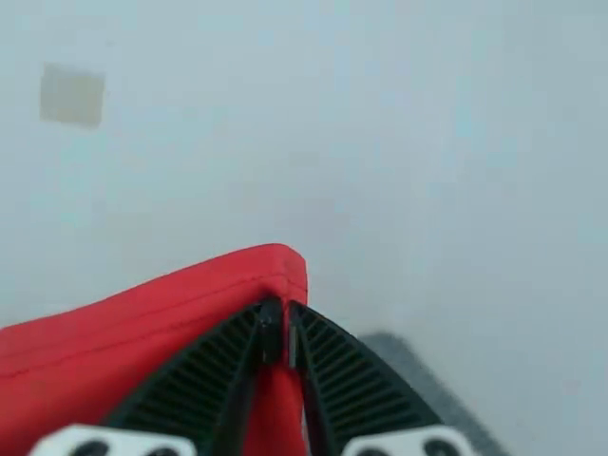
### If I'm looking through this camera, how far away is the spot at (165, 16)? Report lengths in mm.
approximately 423 mm

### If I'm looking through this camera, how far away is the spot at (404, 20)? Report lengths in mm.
approximately 511 mm

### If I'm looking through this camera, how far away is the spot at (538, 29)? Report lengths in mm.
approximately 505 mm

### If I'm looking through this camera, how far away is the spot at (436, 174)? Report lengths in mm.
approximately 637 mm

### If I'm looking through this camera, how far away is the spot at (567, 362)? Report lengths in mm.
approximately 499 mm

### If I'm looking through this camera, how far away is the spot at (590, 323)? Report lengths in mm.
approximately 475 mm

